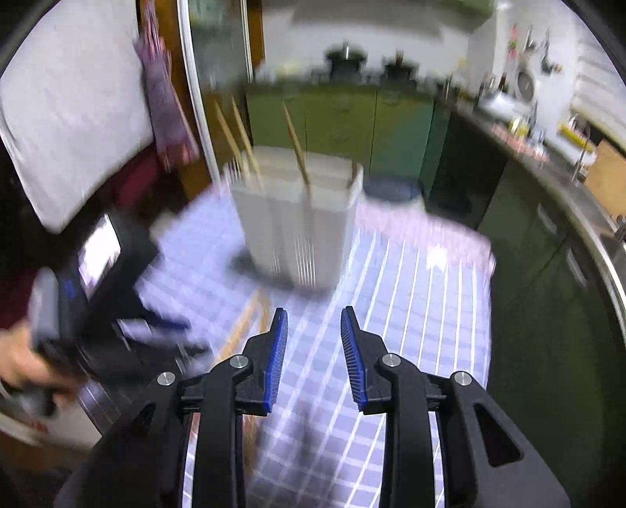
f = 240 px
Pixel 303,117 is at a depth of 56.6 in.
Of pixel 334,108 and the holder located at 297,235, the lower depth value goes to the holder located at 297,235.
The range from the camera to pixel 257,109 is 55.4 in.
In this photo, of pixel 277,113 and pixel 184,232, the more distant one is pixel 277,113.
